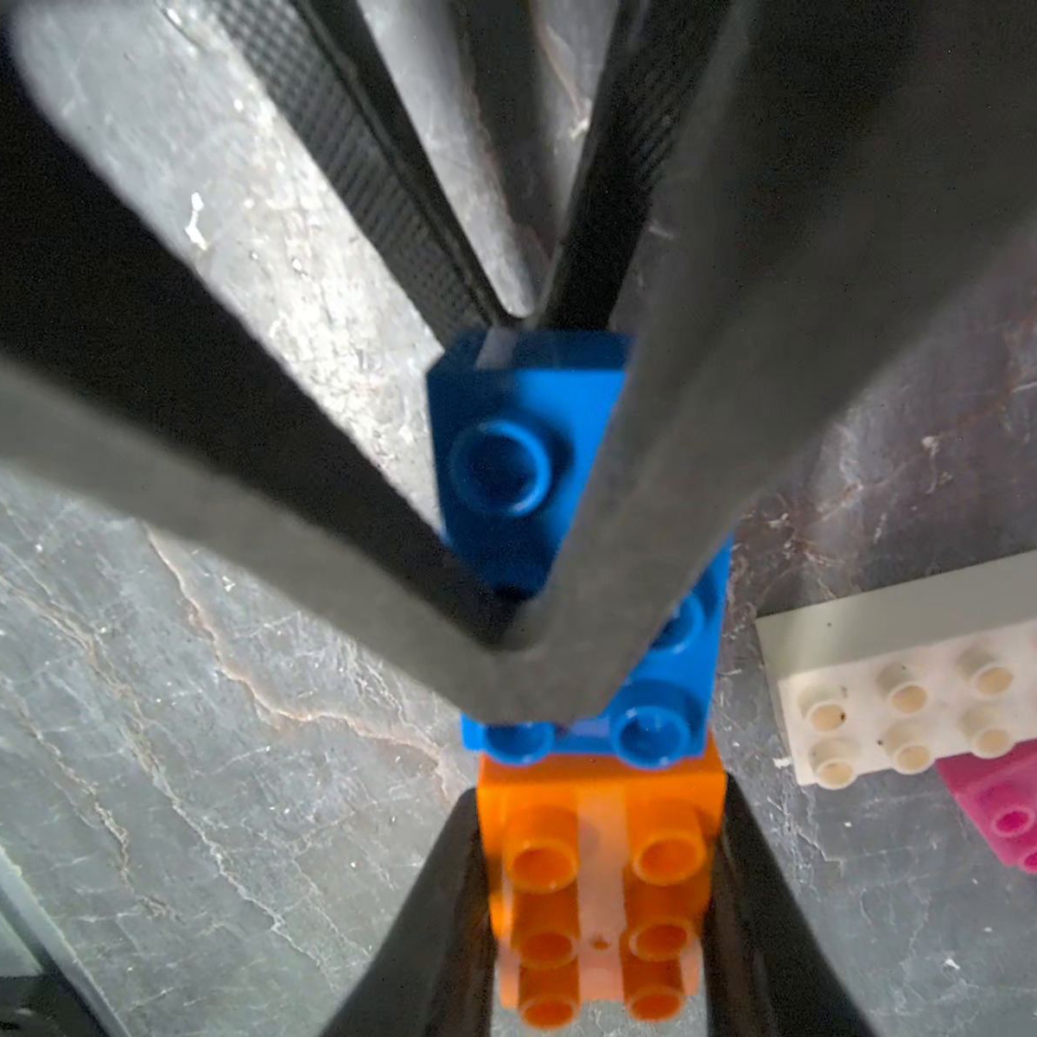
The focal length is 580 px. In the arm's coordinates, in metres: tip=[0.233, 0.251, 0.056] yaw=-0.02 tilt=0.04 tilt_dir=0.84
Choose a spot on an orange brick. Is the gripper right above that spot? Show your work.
Orange brick: at (600, 833)
Where the gripper would land: (583, 635)
Error right in the image: about 0.002 m
Error up in the image: about 0.011 m (measured in the arm's xy plane; from this camera angle, the point appears below the landing spot)
Image right, in the arm's axes = (cos(yaw), sin(yaw)) = (cos(-0.02), sin(-0.02)) = (1.000, -0.020)
Image up, in the arm's axes = (-sin(yaw), cos(yaw)) = (0.020, 1.000)
Move = error right * image right + error up * image up = 0.002 * (1.000, -0.020) + 0.011 * (0.020, 1.000) = (0.002, 0.011) m
Goal = tip + move = (0.233, 0.251) + (0.002, 0.011) = (0.235, 0.262) m
Distance to move = sqrt(0.002^2 + 0.011^2) = 0.011 m
Lined up (within 0.02 m)? 0.011 < 0.02, so yes
